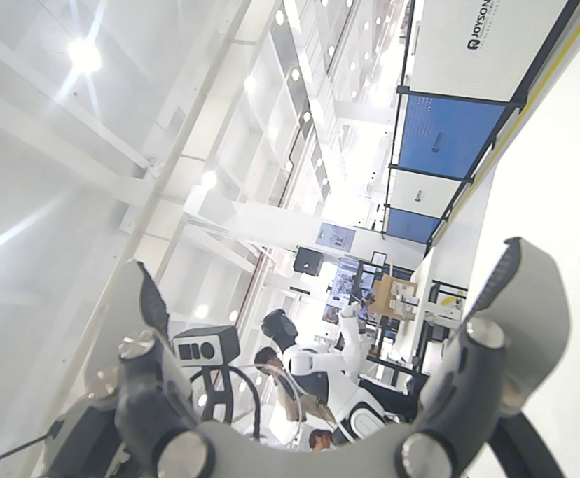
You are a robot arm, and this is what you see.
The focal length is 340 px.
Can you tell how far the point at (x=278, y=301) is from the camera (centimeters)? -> Approximately 841.8 centimeters
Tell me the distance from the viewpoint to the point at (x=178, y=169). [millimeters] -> Approximately 7007 millimeters
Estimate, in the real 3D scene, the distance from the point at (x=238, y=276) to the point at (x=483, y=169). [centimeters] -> Approximately 670.7 centimeters
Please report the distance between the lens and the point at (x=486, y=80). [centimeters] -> Approximately 254.1 centimeters
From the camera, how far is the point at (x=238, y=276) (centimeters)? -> Approximately 880.7 centimeters
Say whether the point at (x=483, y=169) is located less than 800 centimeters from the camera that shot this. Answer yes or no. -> Yes
